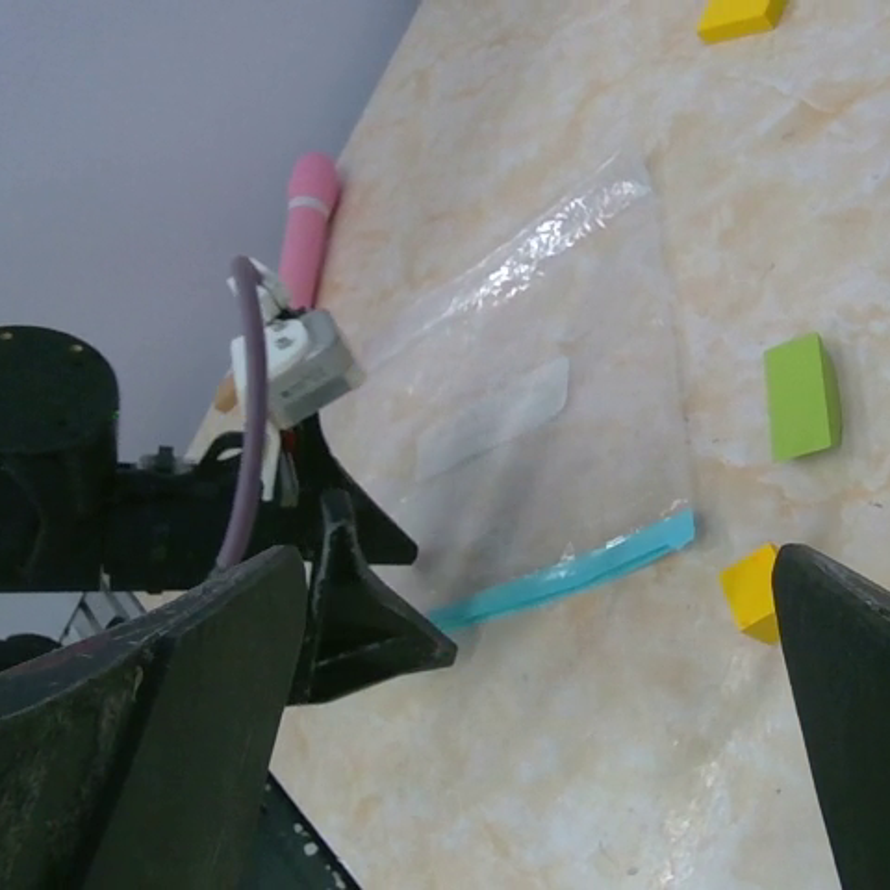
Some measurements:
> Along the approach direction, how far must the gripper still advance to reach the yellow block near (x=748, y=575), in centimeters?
Roughly 7.8 centimeters ahead of the tips.
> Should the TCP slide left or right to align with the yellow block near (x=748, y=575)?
Easy: right.
